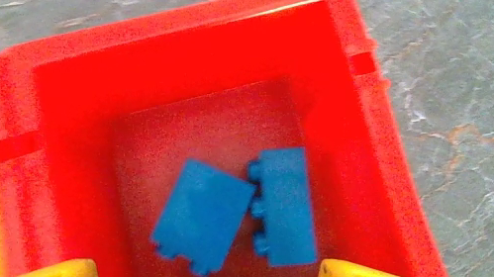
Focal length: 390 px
How much jaw opening does the blue block @ (197, 226) require, in centimeters? Reply in plain English. From the image, the width of the blue block @ (197, 226) is estimated at 3.2 cm.
Tell me how far into the scene the blue block @ (197, 226) sits, measured from the camera. (Unit: centimeters) Reply in plain English. The camera's distance to the blue block @ (197, 226) comes out to 16.2 cm.
